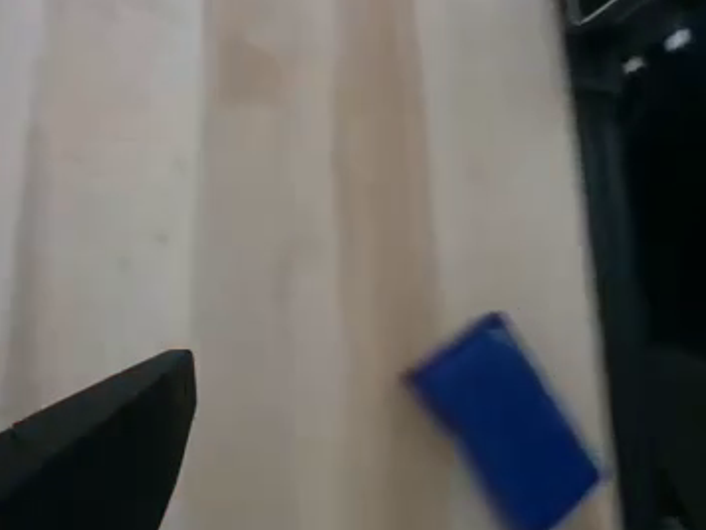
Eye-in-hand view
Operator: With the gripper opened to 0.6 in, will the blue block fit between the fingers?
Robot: No
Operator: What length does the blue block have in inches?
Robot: Approximately 2.4 in
